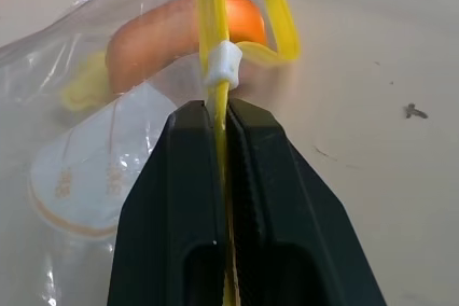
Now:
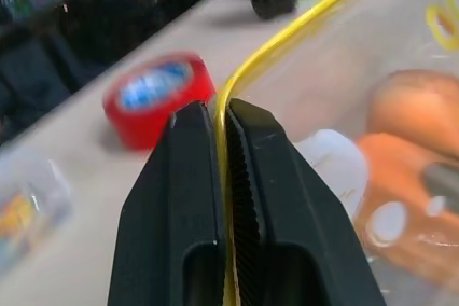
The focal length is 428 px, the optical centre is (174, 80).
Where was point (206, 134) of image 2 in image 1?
on the gripper
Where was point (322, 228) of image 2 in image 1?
on the gripper
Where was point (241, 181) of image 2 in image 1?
on the gripper
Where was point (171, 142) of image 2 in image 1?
on the gripper
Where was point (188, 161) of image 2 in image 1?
on the gripper
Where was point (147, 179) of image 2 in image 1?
on the gripper
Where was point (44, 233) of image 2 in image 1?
out of view
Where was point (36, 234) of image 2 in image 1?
out of view
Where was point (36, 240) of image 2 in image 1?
out of view
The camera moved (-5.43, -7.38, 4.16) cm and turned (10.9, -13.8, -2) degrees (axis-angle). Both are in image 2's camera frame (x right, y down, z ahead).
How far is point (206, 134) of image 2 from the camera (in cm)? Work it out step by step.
Same point in image 1: it moves with the camera, so can't triangulate
Depth ≈ 8.0 cm
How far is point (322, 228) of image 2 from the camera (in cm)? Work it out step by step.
Same point in image 1: it moves with the camera, so can't triangulate
Depth ≈ 6.2 cm
